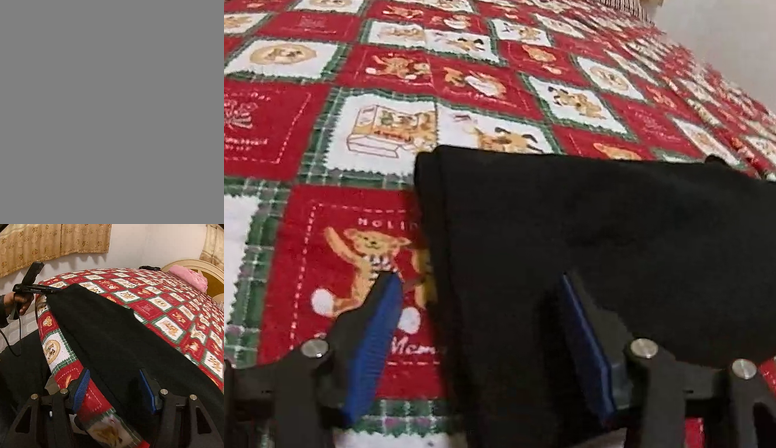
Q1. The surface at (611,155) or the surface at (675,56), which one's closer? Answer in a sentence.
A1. Pretty sure it's the surface at (611,155).

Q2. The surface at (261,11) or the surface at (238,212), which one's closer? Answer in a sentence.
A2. Pretty sure it's the surface at (238,212).

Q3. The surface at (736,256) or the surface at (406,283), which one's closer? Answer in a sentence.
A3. Pretty sure it's the surface at (406,283).

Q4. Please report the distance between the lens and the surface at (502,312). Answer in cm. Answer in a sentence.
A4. Its depth is about 10.8 centimetres.

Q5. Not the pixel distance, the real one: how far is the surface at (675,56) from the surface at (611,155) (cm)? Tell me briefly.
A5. Approximately 75.1 centimetres.

